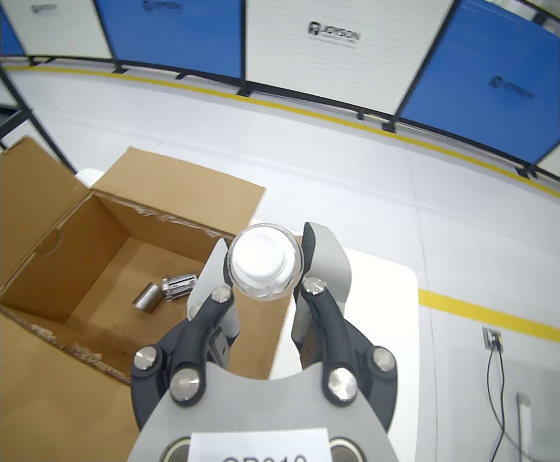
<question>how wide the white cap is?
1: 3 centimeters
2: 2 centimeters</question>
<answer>1</answer>
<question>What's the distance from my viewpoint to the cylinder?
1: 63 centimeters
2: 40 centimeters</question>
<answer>2</answer>
